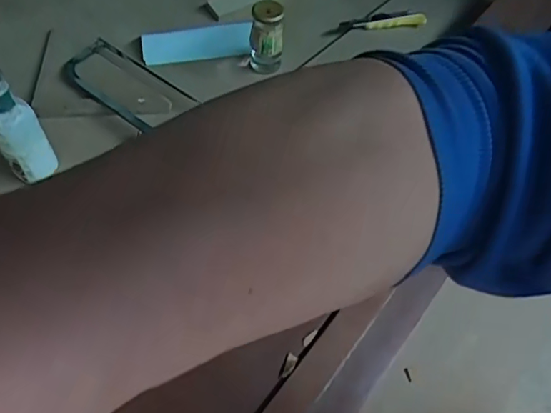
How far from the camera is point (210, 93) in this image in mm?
888

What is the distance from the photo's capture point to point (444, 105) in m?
0.184

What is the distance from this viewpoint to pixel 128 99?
874mm

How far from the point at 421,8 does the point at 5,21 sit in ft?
2.767

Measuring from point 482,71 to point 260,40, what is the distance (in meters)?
0.745

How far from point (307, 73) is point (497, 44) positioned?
82 mm

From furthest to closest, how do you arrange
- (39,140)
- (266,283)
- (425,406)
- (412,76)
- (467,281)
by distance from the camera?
(39,140)
(425,406)
(467,281)
(412,76)
(266,283)

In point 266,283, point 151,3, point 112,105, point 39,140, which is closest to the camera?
point 266,283

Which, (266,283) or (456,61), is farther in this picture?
(456,61)

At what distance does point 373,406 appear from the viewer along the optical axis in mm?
611

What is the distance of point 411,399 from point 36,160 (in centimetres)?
62.4

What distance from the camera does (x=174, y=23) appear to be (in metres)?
1.127

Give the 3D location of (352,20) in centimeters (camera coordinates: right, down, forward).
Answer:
(15.5, -37.4, 102.8)

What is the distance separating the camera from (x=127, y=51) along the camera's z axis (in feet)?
3.114

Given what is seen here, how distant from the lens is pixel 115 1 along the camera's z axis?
1151mm

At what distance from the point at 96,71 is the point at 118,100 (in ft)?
0.292

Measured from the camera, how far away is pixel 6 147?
2.342 feet

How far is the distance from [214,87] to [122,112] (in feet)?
0.541

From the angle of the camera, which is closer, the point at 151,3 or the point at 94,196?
the point at 94,196

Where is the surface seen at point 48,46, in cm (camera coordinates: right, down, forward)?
(-42.5, -29.9, 93.4)

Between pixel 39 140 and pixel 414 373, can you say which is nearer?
pixel 414 373

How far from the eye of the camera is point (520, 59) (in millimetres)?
201

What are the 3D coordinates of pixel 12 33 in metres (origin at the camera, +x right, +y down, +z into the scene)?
(-0.526, -0.345, 0.996)
